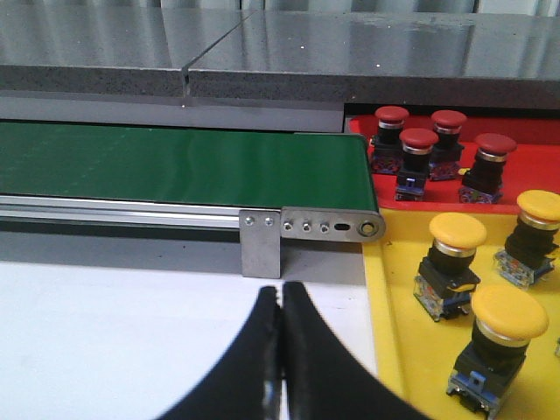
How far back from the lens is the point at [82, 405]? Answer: 27.1 cm
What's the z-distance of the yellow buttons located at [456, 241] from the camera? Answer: 28.8 cm
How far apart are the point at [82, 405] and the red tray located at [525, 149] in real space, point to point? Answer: 58.9 cm
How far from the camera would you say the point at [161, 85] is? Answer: 60.7 cm
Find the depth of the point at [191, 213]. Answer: 34.8 cm
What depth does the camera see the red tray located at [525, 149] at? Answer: 58.7 cm
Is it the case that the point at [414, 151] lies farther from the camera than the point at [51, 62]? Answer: no
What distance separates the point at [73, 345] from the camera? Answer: 31.2 cm
